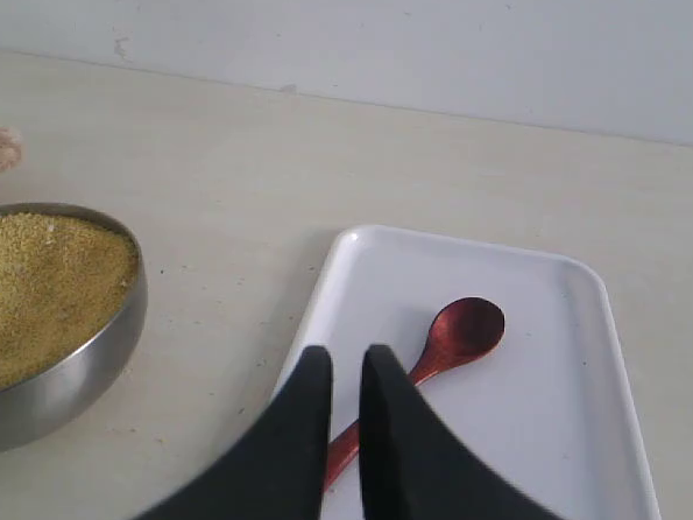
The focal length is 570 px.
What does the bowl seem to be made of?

Shiny metal, likely steel

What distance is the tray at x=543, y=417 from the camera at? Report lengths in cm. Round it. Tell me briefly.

33 cm.

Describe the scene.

A pale table stands against a light wall, with a white tray holding a dark red spoon on it. To the left, partly out of view, is a silvery bowl filled with yellowish grains. The black fingers of a gripper reach in from the bottom edge.

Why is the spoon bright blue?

The spoon isn't blue; it's dark reddish-brown.

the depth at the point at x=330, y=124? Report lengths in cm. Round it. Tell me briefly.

About 62 cm.

